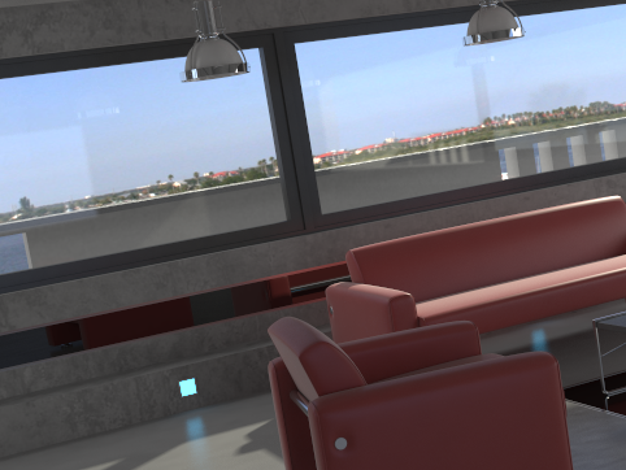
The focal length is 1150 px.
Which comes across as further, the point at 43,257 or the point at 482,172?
the point at 482,172

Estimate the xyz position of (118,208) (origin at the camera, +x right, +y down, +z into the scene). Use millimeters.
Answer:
(-1321, -180, 7999)

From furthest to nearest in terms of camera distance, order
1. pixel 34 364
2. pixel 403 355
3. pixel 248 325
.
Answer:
pixel 248 325, pixel 34 364, pixel 403 355

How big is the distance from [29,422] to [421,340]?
3017mm

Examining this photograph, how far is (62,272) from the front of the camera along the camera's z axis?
782 centimetres

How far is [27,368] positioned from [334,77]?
3003mm

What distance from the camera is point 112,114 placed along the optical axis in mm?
7969

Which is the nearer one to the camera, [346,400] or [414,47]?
[346,400]

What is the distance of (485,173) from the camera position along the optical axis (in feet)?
29.6

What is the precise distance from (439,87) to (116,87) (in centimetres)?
248

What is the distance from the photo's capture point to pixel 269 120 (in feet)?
27.5

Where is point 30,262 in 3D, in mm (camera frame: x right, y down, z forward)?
(-1868, 187, 7800)

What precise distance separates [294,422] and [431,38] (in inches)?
168

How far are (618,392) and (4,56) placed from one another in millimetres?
4377

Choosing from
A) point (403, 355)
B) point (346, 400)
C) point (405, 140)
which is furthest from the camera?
point (405, 140)

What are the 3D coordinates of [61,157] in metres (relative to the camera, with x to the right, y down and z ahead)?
(-1.67, -0.51, 7.85)

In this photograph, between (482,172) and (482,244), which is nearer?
(482,244)

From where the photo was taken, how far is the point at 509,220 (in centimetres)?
810

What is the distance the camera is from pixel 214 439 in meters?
6.85

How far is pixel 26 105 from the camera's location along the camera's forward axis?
7.76 m

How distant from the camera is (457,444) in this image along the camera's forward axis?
14.9ft

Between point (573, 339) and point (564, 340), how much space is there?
0.06 metres

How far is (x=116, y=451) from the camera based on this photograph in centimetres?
697
